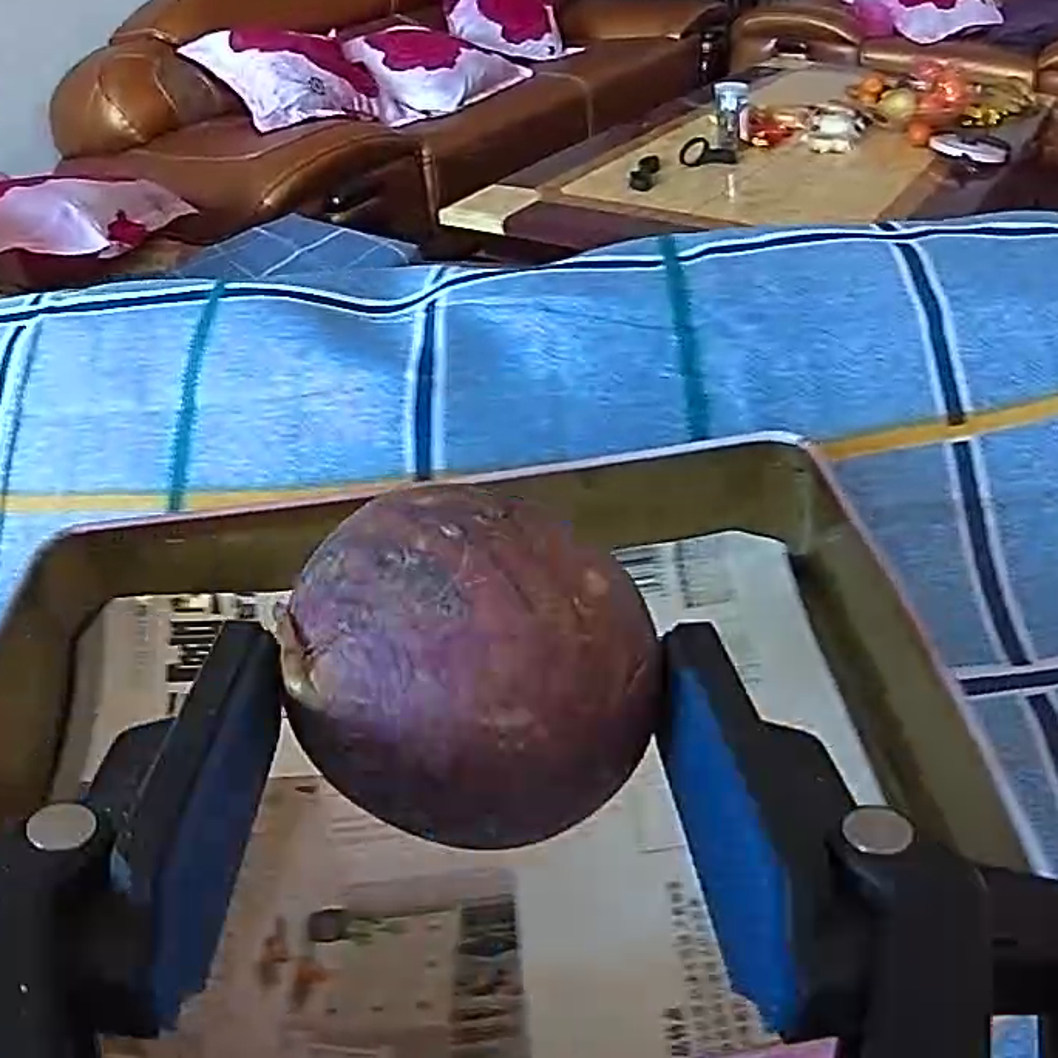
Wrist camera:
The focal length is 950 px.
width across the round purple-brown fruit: 1.8 inches
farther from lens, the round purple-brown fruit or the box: The box
